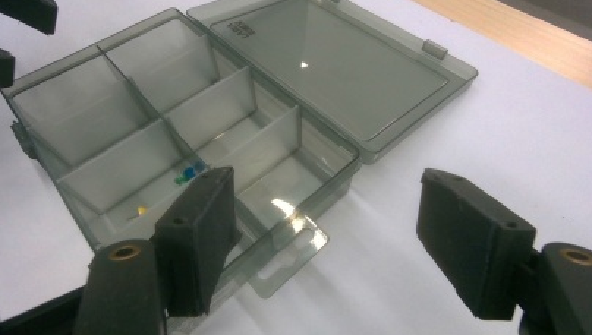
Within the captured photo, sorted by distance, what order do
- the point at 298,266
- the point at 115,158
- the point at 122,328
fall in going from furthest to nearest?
the point at 115,158, the point at 298,266, the point at 122,328

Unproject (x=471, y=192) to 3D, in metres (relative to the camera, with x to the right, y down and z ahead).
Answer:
(0.044, 0.006, 0.080)

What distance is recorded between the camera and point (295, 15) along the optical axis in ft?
0.999

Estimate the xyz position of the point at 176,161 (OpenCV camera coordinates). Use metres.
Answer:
(-0.080, -0.004, 0.213)

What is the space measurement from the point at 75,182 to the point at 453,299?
21.1 cm

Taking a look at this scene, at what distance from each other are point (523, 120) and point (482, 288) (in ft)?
0.696

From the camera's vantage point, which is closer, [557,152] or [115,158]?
[115,158]

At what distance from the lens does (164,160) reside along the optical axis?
0.206 metres

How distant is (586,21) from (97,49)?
5.671 ft

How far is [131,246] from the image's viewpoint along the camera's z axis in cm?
6.6

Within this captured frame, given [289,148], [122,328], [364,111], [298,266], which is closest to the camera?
[122,328]

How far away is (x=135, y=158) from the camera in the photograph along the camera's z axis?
188 mm

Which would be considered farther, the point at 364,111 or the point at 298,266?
the point at 364,111

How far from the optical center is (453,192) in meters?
0.080

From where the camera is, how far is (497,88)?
0.247 metres

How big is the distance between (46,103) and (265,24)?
0.188 metres

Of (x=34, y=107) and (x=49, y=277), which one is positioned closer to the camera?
(x=49, y=277)

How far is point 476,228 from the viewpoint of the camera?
0.236 ft

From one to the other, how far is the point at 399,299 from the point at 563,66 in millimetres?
269

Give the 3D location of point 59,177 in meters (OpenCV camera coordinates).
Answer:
(-0.131, 0.006, 0.176)

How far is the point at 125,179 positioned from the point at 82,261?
53 millimetres

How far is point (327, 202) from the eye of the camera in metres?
0.196

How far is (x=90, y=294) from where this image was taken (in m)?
0.053
